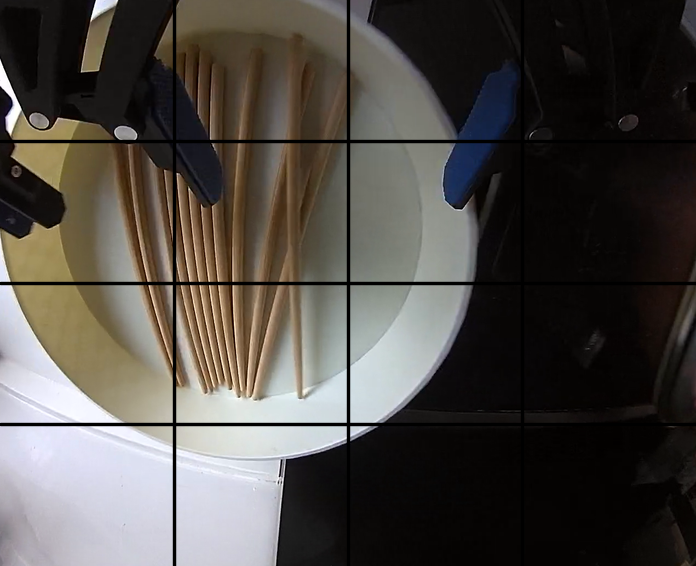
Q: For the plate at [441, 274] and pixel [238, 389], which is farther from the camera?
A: pixel [238, 389]
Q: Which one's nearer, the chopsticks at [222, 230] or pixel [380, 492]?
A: the chopsticks at [222, 230]
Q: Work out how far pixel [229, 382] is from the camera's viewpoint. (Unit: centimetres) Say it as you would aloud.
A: twenty-four centimetres
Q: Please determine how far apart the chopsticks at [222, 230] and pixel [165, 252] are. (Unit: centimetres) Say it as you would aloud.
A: five centimetres
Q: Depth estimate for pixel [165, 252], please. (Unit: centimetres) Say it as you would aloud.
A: twenty centimetres
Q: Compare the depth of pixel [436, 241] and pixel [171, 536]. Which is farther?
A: pixel [171, 536]
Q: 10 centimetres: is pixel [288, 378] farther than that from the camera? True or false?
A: true
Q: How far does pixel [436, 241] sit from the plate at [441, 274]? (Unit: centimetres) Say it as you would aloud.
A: two centimetres
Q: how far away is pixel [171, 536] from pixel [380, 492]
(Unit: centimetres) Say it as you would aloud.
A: twenty centimetres
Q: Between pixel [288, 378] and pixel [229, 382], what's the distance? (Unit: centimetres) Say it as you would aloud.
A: five centimetres
